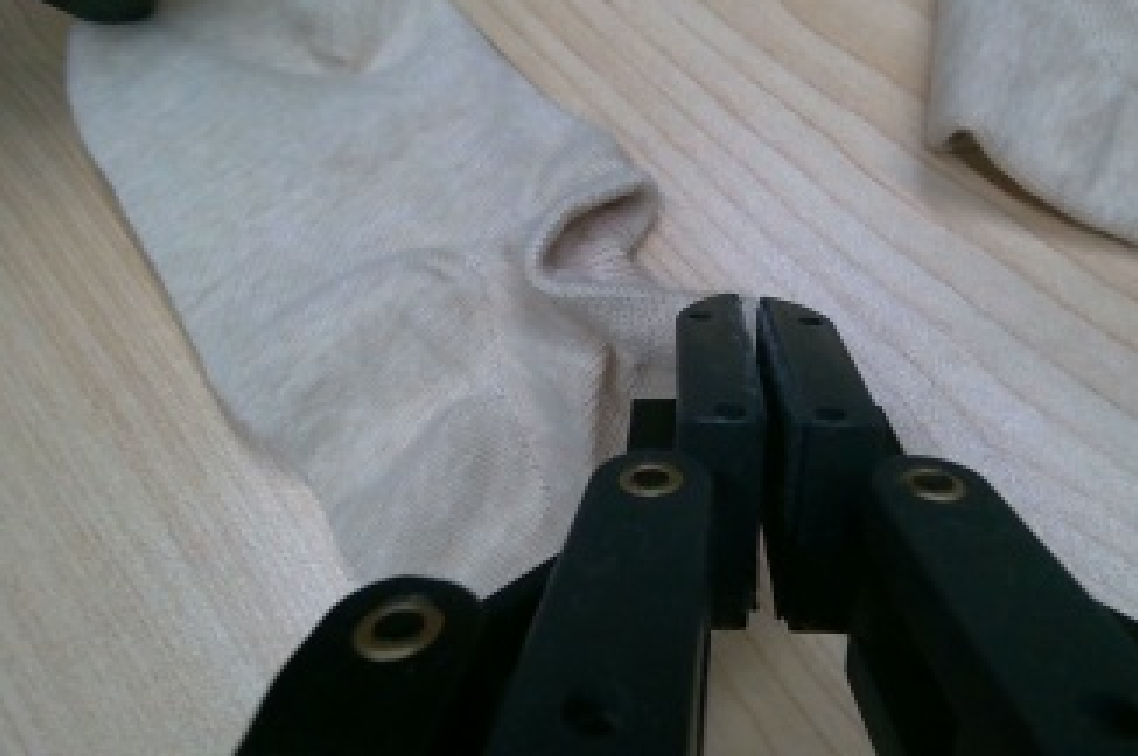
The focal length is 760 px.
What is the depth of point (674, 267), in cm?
14.0
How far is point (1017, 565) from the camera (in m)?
0.061
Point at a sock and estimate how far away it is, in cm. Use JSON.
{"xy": [390, 218], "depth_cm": 13.0}
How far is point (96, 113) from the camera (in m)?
0.143
